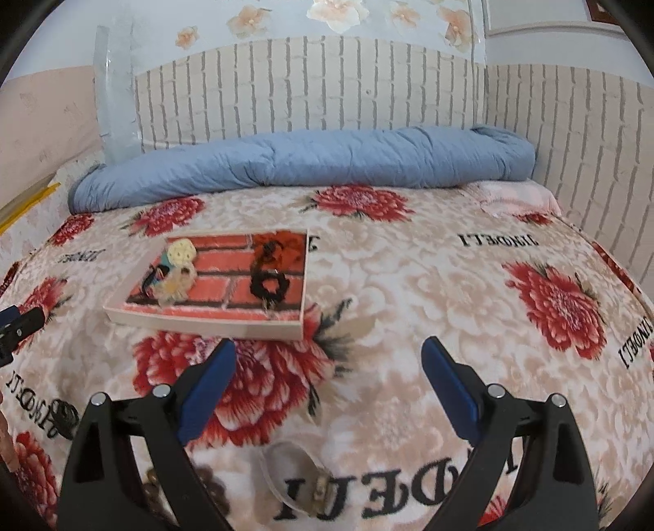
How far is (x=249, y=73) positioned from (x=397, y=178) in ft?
2.768

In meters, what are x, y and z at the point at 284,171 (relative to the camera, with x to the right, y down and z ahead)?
(-0.134, -0.302, 0.738)

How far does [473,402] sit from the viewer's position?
64mm

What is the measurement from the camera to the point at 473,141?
28.08 inches

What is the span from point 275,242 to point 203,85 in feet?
3.454

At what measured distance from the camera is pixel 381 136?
807mm

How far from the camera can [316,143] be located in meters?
0.783

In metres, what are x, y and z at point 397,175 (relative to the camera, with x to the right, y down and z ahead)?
(0.224, -0.296, 0.748)

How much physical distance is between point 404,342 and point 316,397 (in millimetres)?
129

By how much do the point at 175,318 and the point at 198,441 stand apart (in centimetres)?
16.2

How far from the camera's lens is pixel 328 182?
766mm

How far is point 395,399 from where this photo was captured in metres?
0.238

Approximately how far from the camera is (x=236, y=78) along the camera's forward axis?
858mm

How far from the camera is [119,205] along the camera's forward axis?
2.340 feet

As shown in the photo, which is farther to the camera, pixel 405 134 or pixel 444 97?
pixel 444 97

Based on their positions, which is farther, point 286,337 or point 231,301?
point 231,301

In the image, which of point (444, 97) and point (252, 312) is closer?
point (252, 312)
